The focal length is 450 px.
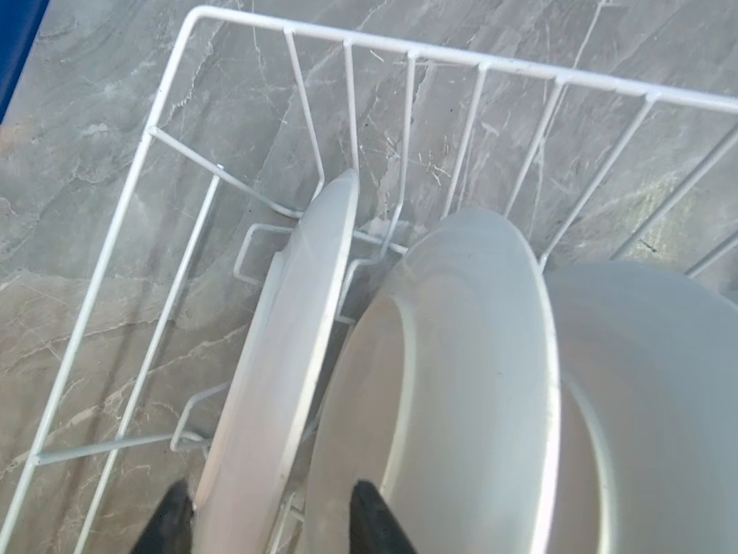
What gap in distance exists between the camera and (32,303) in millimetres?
307

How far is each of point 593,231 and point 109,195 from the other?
0.314m

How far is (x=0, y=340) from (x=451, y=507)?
36.0cm

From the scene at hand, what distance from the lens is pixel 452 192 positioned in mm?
279

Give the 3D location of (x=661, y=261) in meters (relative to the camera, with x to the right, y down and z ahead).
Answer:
(0.142, -0.009, 0.266)

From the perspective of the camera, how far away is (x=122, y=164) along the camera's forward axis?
31.0 cm

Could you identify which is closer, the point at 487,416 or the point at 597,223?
the point at 487,416

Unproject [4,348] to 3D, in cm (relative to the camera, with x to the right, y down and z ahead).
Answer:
(-28.3, 5.4, 30.6)

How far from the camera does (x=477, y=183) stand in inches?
10.96

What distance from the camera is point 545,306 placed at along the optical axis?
0.122 meters

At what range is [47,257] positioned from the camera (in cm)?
31.0

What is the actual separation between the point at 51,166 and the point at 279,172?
196mm

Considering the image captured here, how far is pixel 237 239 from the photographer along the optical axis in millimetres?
293

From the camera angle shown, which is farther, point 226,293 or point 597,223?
point 226,293

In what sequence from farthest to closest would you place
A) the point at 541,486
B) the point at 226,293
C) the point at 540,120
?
the point at 226,293 → the point at 540,120 → the point at 541,486

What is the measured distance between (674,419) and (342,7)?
0.278m

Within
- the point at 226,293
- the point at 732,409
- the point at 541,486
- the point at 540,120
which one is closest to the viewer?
the point at 541,486

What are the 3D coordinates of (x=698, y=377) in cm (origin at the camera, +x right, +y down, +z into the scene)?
(7.8, 2.2, 13.4)

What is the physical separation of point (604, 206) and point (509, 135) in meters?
0.059

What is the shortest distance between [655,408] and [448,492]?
2.31 inches

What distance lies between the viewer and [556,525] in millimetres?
142

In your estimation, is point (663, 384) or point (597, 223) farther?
point (597, 223)

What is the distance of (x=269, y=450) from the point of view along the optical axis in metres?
0.109
